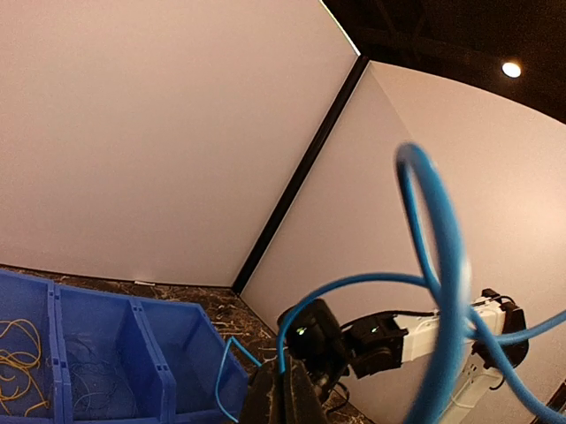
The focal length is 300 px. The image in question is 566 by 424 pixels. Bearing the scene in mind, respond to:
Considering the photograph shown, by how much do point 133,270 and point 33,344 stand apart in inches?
15.96

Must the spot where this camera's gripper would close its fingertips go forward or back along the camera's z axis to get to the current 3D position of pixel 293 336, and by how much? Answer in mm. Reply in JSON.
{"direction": "forward", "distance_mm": 266}

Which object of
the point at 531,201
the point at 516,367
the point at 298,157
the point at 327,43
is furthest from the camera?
the point at 298,157

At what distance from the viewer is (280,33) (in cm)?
71.9

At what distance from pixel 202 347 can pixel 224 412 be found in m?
0.154

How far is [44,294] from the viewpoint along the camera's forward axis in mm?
381

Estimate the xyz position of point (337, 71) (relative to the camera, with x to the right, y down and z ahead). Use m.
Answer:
(0.208, -0.477, 0.929)

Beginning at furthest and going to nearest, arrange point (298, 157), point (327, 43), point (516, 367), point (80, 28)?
point (298, 157)
point (327, 43)
point (80, 28)
point (516, 367)

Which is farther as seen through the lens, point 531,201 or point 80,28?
point 531,201

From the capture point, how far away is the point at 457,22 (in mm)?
1946

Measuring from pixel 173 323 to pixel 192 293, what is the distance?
277 mm

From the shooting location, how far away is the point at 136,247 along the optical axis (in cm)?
73.6

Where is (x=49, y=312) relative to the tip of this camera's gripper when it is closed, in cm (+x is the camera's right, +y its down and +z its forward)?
(-32.6, 8.8, 24.2)

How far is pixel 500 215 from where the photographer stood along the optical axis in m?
0.614

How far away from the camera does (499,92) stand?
2.092 metres

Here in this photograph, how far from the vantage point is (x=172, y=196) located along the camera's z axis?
747 mm

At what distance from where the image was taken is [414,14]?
215.7cm

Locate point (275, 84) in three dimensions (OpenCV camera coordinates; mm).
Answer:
(0, -360, 796)

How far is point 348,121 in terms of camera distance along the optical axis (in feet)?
3.136

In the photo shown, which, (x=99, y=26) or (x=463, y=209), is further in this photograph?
(x=463, y=209)

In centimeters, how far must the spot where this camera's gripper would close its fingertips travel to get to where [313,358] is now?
30.9

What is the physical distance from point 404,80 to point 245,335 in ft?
2.977

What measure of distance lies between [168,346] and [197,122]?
520mm

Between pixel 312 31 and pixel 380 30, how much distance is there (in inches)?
94.94

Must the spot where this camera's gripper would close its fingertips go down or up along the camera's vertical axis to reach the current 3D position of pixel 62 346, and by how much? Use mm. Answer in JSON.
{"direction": "down", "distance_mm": 121}

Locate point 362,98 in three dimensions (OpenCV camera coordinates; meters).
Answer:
(0.290, -0.384, 0.938)
